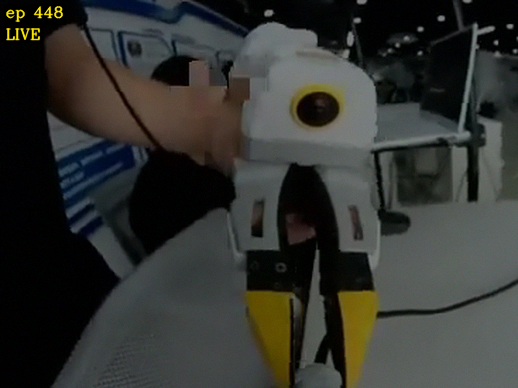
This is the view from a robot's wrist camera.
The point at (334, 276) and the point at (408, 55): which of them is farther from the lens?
the point at (408, 55)
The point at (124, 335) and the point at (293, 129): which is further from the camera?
the point at (124, 335)
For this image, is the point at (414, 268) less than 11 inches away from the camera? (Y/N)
N
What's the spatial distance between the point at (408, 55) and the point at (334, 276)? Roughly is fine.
around 203 inches
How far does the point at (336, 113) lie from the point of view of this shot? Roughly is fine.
around 6 inches
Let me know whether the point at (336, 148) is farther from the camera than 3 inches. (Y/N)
Y
